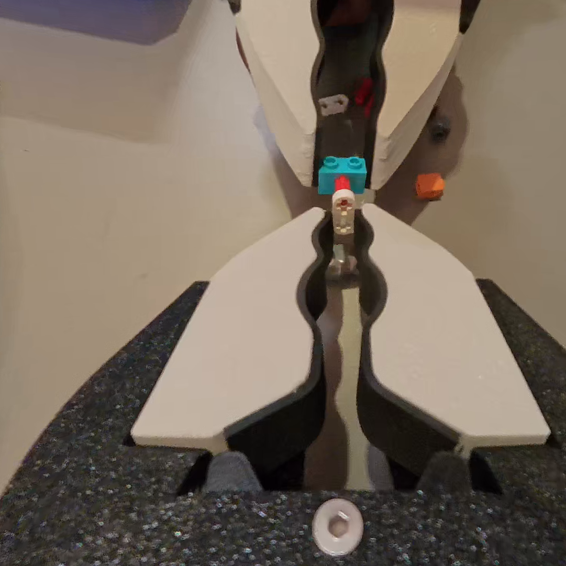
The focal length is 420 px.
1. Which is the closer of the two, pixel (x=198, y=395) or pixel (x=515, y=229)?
pixel (x=198, y=395)
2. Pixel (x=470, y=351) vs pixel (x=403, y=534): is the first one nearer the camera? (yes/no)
no
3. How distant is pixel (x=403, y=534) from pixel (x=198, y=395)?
4 centimetres
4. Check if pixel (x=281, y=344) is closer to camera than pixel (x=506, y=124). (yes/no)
yes
